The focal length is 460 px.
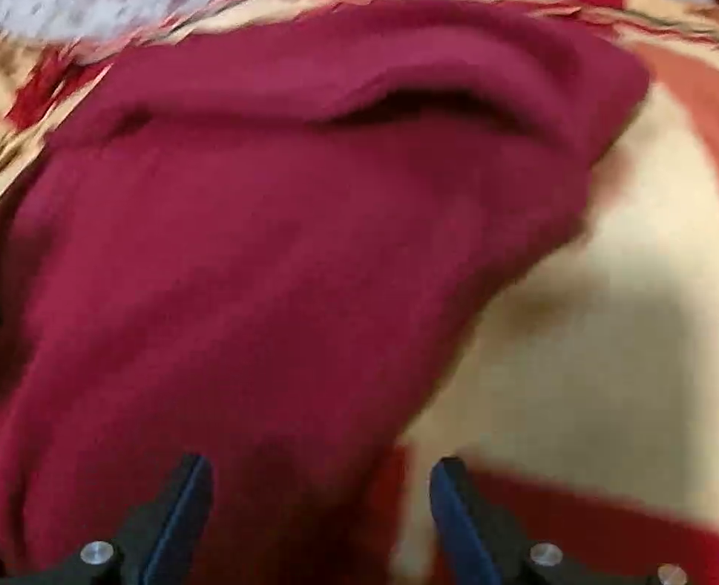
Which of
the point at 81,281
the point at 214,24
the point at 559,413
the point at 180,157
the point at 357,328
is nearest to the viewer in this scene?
the point at 559,413

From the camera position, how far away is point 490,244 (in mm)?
148

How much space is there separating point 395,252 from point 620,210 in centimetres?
9.6

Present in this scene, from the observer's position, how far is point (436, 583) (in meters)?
0.113

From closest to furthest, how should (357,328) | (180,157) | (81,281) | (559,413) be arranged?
(559,413) < (357,328) < (81,281) < (180,157)

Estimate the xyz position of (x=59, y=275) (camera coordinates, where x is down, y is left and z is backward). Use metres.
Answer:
(-0.014, 0.165, -0.213)

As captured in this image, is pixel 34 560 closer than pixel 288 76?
Yes

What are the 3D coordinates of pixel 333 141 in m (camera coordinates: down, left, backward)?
(-0.069, 0.011, -0.198)

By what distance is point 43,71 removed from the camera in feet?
1.517

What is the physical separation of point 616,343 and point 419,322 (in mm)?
69

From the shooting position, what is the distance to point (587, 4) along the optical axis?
29.9cm

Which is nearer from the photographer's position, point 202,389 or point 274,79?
point 202,389

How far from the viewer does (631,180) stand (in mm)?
168

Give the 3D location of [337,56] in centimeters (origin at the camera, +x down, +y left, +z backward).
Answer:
(-12.5, 0.9, -21.7)

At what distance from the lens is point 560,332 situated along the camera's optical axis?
14.3 centimetres

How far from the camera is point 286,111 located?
0.208 metres

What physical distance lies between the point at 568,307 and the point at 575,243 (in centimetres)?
2.8

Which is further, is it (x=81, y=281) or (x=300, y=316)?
(x=81, y=281)

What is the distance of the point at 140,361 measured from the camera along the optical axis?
0.169 m

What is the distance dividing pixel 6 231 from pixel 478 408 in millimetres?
325

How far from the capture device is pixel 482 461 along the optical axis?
12.9 centimetres

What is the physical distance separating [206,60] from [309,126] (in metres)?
0.112

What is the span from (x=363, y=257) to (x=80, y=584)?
0.437 ft
